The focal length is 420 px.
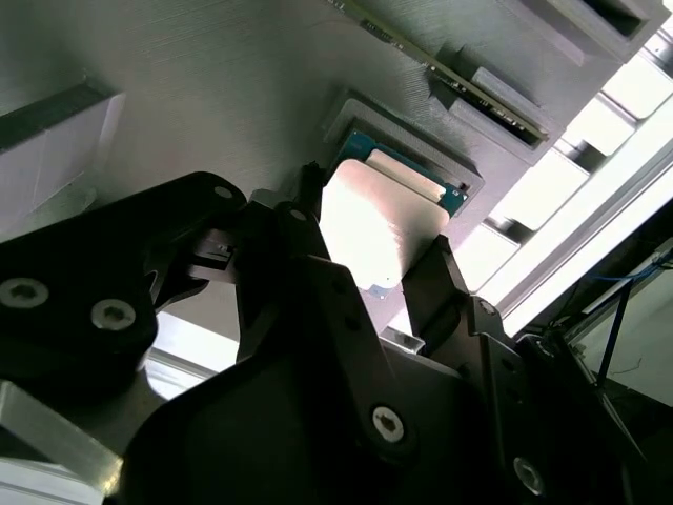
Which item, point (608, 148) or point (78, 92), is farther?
point (608, 148)

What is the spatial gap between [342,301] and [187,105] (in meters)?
0.101

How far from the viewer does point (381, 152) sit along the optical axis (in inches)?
5.28

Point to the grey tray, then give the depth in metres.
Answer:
[210, 96], 0.144 metres

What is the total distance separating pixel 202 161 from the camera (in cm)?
15.7

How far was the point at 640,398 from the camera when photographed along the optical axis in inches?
52.89

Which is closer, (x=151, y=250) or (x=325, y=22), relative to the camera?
(x=151, y=250)

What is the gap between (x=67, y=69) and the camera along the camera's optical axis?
140mm

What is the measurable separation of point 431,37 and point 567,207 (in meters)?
0.093

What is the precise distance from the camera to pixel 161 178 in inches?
6.38

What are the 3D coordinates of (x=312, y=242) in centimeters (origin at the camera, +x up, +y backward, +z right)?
(0.2, -10.6, -0.6)

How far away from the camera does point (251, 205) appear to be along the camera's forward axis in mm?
117

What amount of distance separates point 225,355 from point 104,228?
0.156 metres

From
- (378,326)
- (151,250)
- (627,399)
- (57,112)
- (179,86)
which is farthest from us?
(627,399)

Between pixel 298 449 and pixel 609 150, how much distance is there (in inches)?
6.42

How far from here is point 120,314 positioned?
0.222 ft

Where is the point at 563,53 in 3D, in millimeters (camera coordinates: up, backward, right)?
(64, -134, 74)

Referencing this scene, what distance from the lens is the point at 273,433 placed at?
0.062m

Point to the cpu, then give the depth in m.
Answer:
(381, 227), 0.144 m
